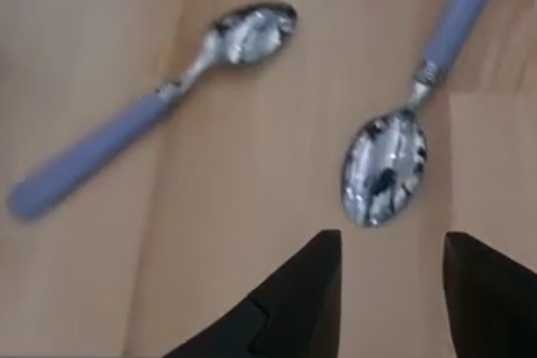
How does the arm need to move the fingertips, in the gripper frame, to reach the lavender handle at (462, 9) (inches)? Answer in a sentence. -> To land the fingertips on the lavender handle at (462, 9), translate the gripper 1.8 in right, 1.5 in up and 7.5 in forward.
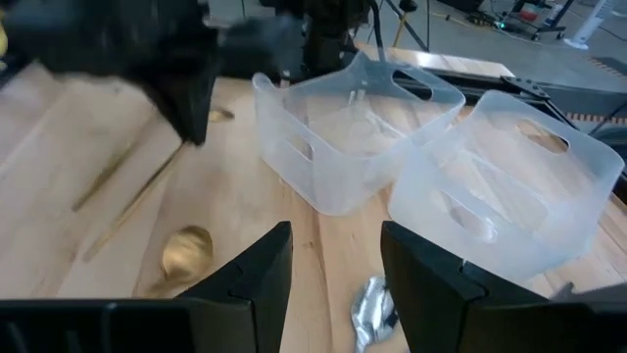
How does the arm need to move the fingertips, in the gripper frame, to reach the silver spoon at (371, 313) (inches)? Answer in a sentence. -> To land the fingertips on the silver spoon at (371, 313), translate the gripper 1.3 in right, 4.5 in down and 3.3 in forward.
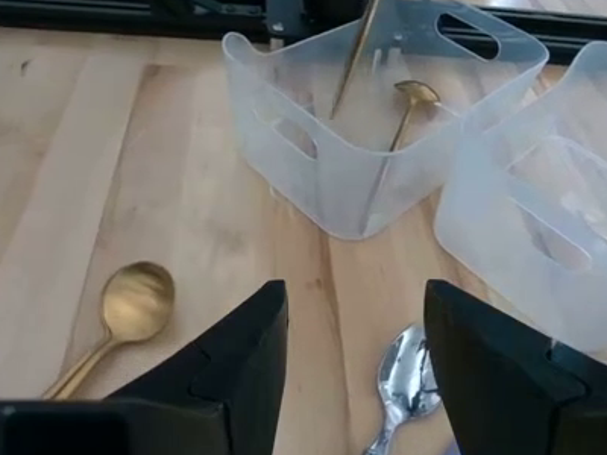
How does the arm need to move the fingertips, in the gripper frame, to reach the silver spoon at (399, 378) (inches)? Answer in a sentence. -> To land the fingertips on the silver spoon at (399, 378), translate the gripper 1.2 in right, 4.2 in down and 4.1 in forward.
